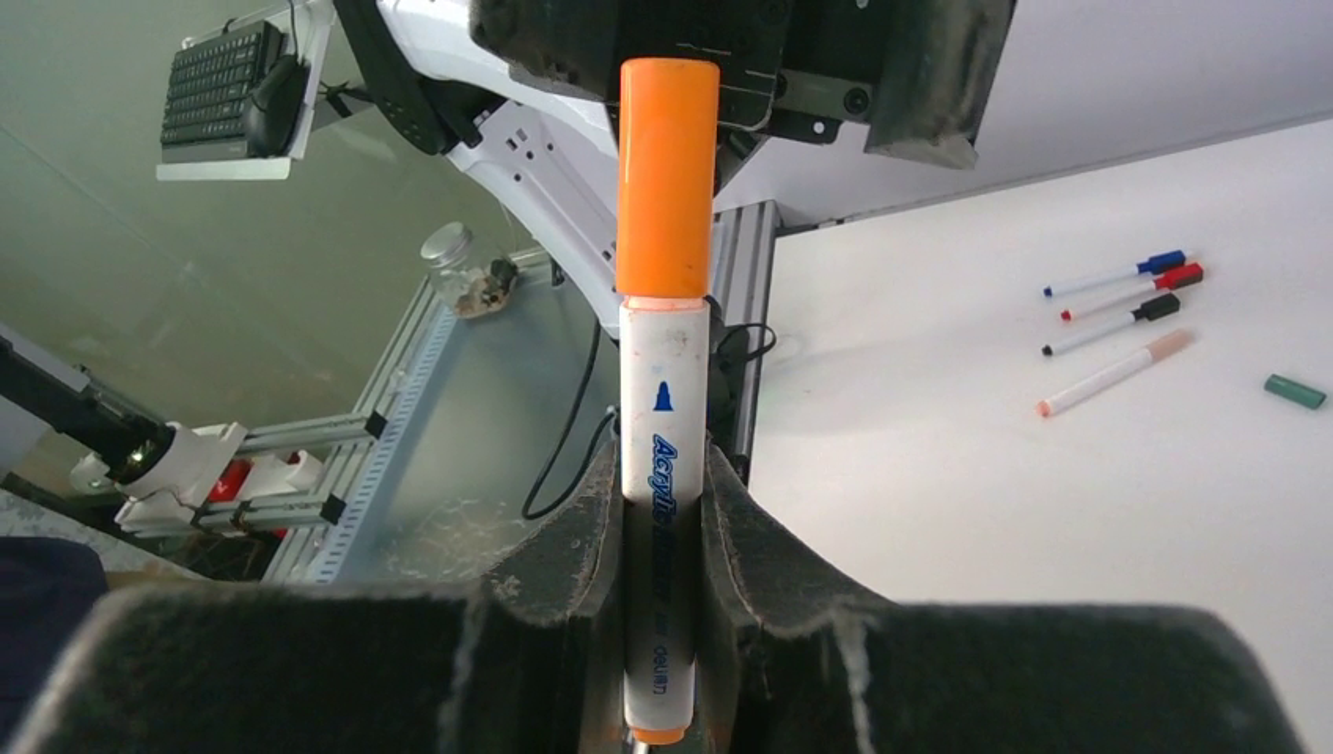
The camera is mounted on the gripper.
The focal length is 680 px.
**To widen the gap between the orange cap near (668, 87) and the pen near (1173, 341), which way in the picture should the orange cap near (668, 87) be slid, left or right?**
left

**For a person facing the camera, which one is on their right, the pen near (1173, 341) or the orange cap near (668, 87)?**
the orange cap

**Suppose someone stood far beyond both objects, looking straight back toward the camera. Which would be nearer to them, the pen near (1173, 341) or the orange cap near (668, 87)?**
the pen

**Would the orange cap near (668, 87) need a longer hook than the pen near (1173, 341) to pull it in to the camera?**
no

